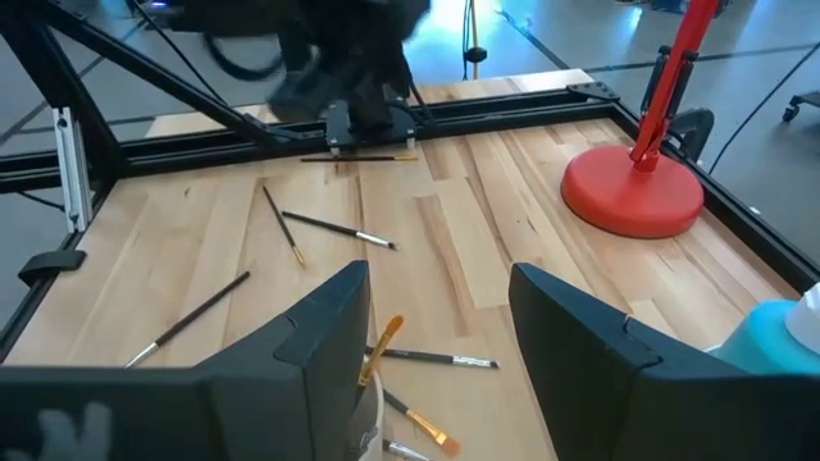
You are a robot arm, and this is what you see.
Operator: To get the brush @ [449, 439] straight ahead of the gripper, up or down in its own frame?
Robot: Down
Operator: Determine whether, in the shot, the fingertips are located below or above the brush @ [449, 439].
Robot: Above
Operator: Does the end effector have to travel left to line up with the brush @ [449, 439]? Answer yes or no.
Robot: No
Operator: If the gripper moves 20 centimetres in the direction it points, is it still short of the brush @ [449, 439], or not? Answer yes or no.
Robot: No
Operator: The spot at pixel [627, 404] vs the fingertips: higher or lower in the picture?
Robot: Lower
